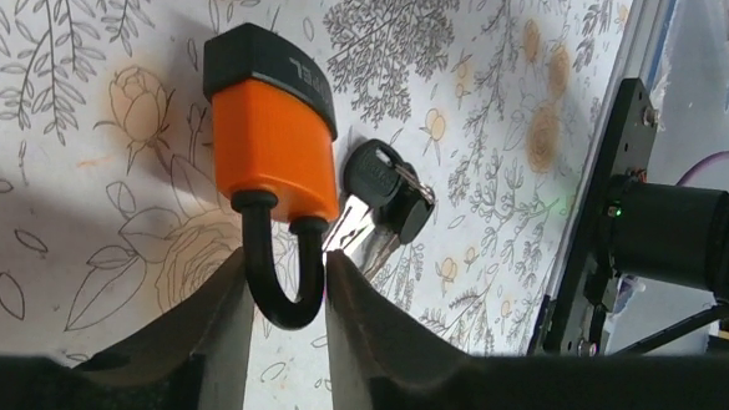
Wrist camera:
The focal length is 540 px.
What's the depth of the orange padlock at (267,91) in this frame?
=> 13 cm.
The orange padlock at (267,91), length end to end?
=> 7 cm.
